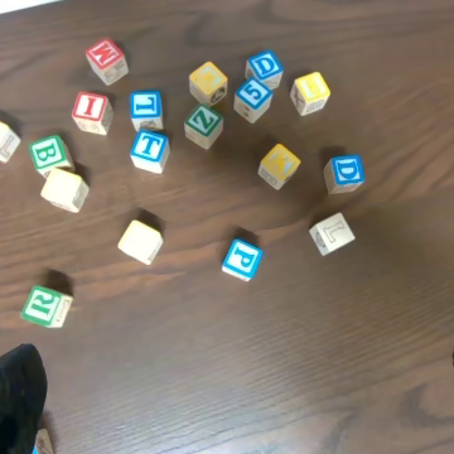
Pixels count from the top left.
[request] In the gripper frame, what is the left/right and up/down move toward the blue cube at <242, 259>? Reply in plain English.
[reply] The sideways and vertical offset from the gripper's axis to the blue cube at <242, 259> is 0.1 inches to the left and 4.7 inches down.
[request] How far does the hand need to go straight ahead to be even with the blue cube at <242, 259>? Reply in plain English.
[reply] The approach depth from the fingertips to the blue cube at <242, 259> is about 10.6 inches.
